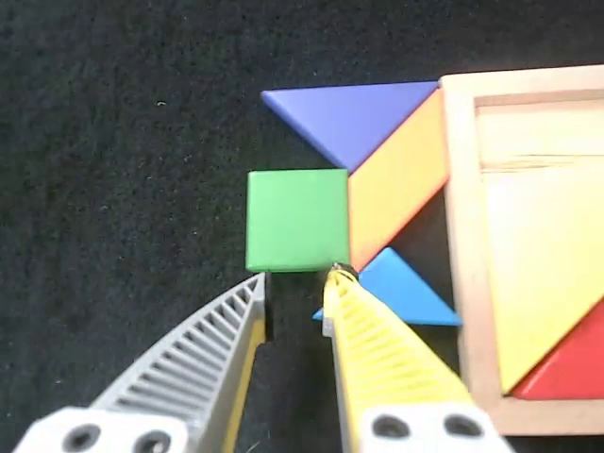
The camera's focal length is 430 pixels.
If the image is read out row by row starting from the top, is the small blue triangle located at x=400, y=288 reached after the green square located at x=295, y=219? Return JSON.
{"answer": "yes"}
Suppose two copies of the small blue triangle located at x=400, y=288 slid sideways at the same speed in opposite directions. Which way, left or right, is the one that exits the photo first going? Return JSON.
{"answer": "right"}
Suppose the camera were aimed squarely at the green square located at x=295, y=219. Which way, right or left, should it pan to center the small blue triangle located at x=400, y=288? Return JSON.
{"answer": "right"}
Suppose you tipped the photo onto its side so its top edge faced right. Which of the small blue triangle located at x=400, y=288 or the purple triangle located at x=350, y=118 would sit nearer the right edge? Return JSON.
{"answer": "the purple triangle"}
